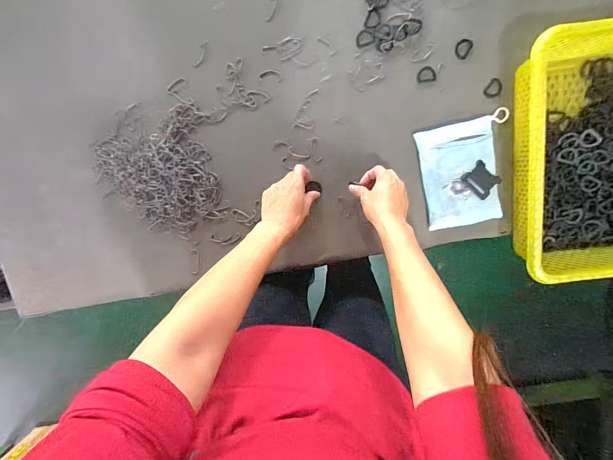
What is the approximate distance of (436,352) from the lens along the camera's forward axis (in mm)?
294

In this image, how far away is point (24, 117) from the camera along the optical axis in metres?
0.522

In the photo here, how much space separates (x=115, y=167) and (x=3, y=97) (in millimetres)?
210

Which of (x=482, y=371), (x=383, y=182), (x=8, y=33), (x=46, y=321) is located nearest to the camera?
(x=482, y=371)

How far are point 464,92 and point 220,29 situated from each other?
0.401 m

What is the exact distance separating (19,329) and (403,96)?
6.083 ft

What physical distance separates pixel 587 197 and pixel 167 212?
27.90 inches

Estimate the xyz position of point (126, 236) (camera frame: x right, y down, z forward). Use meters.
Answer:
(-0.337, 0.013, 0.576)

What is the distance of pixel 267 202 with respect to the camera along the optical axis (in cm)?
47.2

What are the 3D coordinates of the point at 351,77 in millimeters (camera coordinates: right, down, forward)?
(73, -248, 502)

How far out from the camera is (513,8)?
0.485 meters

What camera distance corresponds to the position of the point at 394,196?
437mm

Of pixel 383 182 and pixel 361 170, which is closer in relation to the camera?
pixel 383 182

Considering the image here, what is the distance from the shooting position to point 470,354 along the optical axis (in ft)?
0.882

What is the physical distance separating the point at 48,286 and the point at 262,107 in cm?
53.1

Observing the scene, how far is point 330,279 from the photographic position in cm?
69.8

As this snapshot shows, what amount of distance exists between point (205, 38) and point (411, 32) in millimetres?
324

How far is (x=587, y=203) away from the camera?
0.512 metres

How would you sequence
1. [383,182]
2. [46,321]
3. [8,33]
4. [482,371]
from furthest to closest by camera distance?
[46,321], [8,33], [383,182], [482,371]

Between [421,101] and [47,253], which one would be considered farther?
[47,253]

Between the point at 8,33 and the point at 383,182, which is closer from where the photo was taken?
the point at 383,182

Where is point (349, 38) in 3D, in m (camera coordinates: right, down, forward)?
(0.070, -0.307, 0.495)

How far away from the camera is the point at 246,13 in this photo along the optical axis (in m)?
0.482
